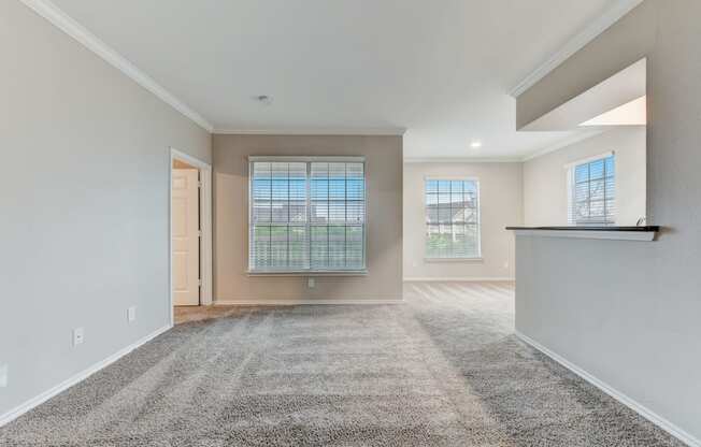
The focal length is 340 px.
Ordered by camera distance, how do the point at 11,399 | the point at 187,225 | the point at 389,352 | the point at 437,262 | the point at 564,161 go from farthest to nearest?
the point at 437,262 > the point at 564,161 > the point at 187,225 > the point at 389,352 > the point at 11,399

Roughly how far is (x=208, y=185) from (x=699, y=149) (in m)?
4.98

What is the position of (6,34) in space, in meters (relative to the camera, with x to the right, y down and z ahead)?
(-2.02, -1.11, 2.02)

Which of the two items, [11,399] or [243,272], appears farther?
[243,272]

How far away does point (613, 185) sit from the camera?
500 centimetres

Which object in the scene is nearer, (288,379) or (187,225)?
(288,379)

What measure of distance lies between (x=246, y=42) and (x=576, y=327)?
3405mm

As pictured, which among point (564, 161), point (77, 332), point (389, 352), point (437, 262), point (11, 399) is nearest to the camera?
point (11, 399)

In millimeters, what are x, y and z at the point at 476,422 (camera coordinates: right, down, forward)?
(732, 1156, 1997)

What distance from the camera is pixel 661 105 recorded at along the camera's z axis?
1966mm

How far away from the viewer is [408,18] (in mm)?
2391

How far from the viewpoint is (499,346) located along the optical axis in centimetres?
325

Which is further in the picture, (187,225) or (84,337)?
(187,225)

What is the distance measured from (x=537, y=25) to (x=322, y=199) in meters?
3.36

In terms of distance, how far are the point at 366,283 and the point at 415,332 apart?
59.7 inches

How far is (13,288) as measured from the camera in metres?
2.04

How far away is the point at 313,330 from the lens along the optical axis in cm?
380

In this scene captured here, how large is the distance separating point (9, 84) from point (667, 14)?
12.5 ft

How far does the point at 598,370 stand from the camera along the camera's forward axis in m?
2.45

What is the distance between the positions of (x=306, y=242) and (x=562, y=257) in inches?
130

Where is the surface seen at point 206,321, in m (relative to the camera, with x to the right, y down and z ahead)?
(-1.73, 1.19, 4.15)

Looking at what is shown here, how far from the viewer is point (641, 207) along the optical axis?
445 cm

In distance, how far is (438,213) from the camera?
7426 mm
